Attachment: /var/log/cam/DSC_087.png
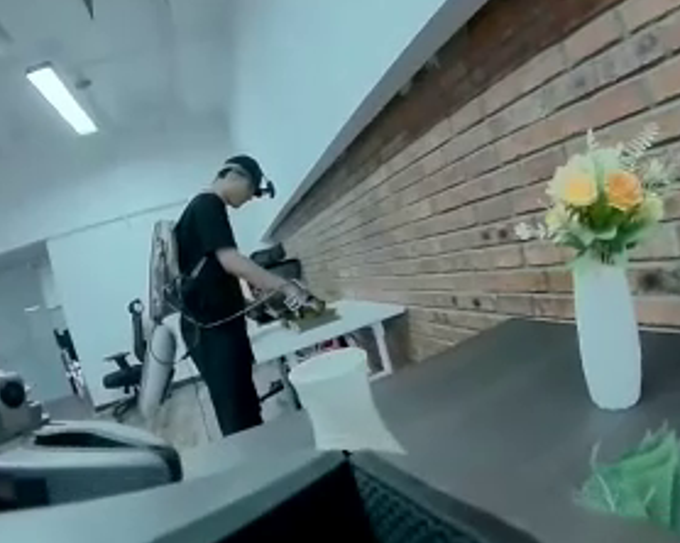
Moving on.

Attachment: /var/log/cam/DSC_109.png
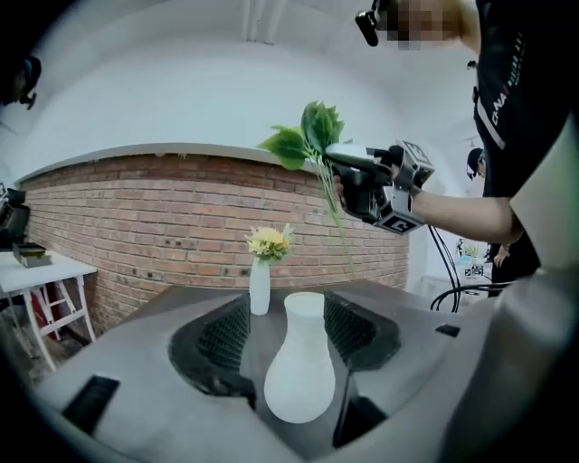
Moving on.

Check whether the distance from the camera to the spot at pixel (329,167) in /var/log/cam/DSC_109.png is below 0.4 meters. Yes.
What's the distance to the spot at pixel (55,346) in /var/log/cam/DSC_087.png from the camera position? 3.96 meters.
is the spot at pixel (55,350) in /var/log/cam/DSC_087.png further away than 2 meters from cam Yes.
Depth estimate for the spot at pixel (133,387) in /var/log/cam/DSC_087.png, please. 3.75 meters.
